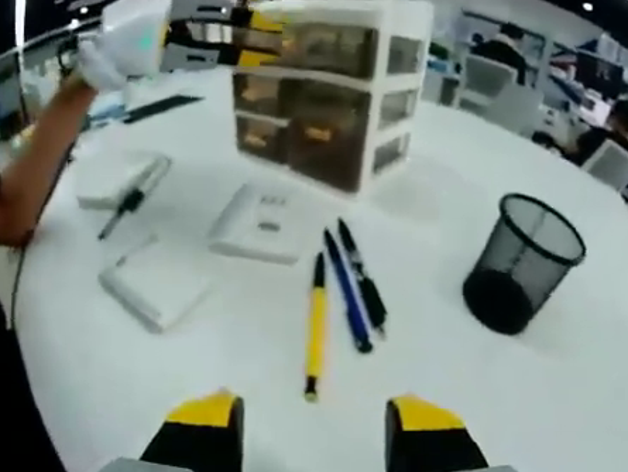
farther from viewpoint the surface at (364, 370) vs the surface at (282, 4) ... The surface at (282, 4)
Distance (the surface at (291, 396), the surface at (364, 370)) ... 0.06m
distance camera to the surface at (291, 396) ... 0.18m
